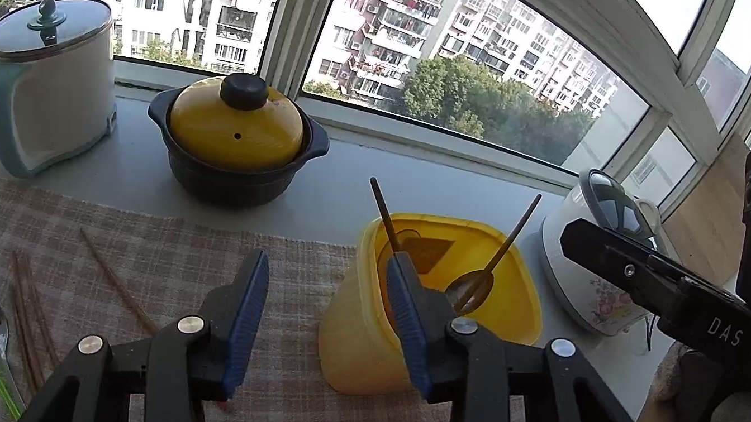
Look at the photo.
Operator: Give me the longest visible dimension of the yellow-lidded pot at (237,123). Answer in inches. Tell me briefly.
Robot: The estimated length of the yellow-lidded pot at (237,123) is 5.6 inches.
